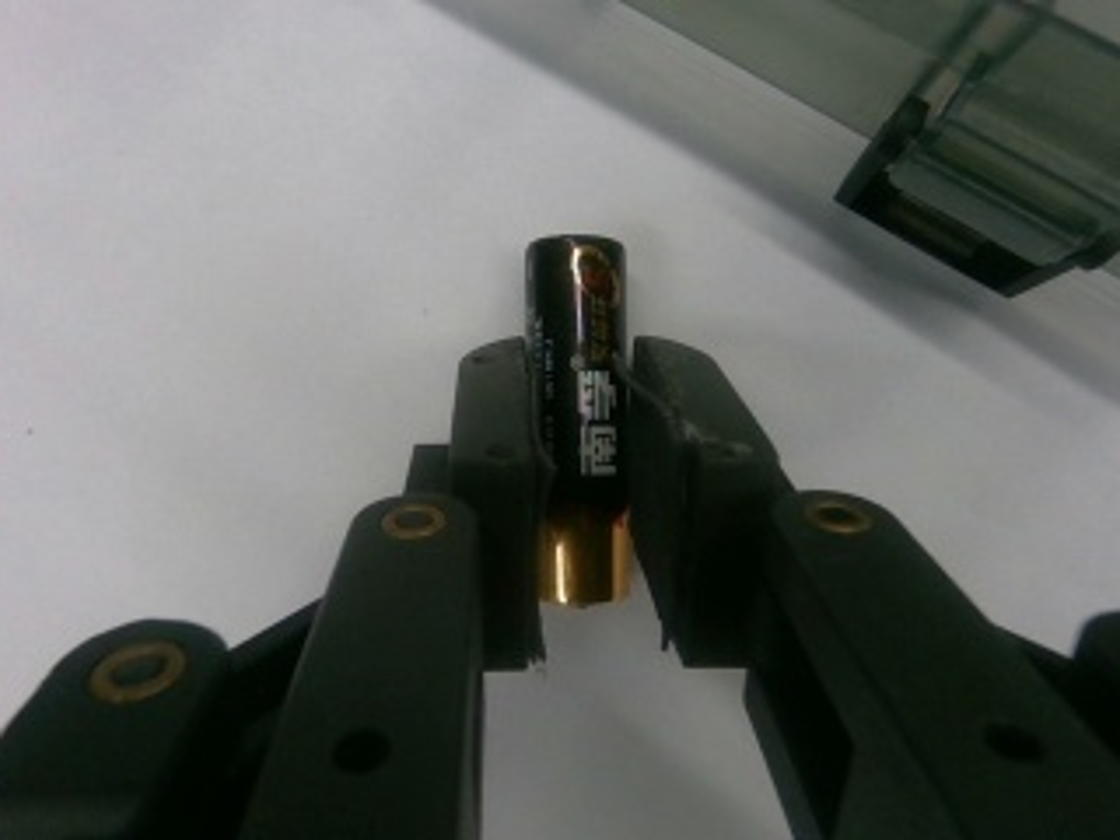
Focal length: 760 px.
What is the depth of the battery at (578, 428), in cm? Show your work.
Actual span ≈ 4.4 cm
Opposite edges: (573, 235), (584, 603)
Span in pixels = √((584 − 573)² + (603 − 235)²) = 368 px
Depth = focal length × actual span / span in pixels = 760 × 4.4 / 368 = 9.1 cm
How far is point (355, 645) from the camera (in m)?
0.058
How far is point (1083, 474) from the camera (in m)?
0.102
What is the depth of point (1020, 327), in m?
0.103
